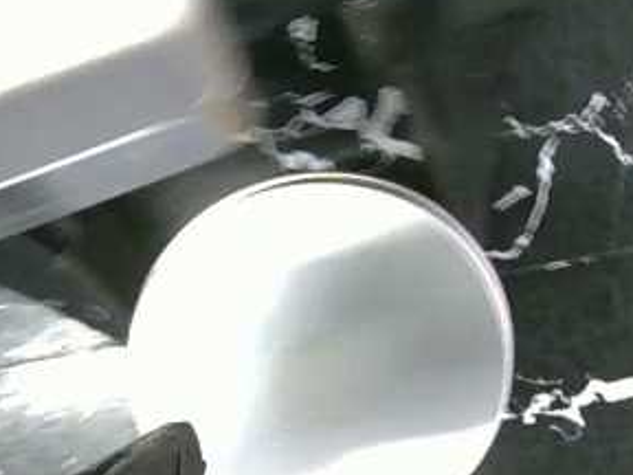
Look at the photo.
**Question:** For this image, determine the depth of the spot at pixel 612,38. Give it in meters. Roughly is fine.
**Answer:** approximately 0.26 m

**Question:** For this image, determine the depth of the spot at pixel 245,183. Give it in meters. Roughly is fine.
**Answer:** approximately 0.26 m

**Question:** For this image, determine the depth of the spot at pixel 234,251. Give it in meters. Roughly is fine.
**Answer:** approximately 0.19 m

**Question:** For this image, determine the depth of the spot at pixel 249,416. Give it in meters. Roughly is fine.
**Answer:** approximately 0.19 m

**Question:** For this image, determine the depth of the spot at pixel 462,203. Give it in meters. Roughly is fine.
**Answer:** approximately 0.22 m

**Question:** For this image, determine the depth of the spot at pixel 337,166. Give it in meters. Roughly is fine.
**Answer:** approximately 0.26 m

